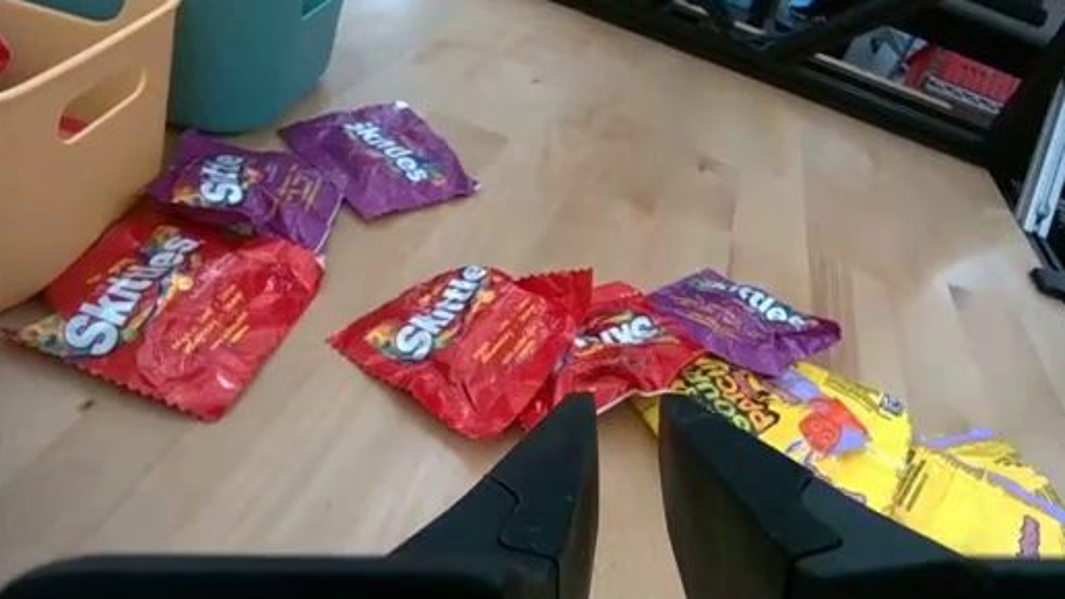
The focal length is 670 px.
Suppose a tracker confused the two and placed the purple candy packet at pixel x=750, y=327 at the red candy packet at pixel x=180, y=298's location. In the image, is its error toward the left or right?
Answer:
left
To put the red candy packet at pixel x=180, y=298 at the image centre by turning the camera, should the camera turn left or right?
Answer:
left
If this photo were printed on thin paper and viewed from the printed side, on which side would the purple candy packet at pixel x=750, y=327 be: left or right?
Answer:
right
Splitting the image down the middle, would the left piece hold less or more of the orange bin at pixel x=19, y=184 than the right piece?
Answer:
more
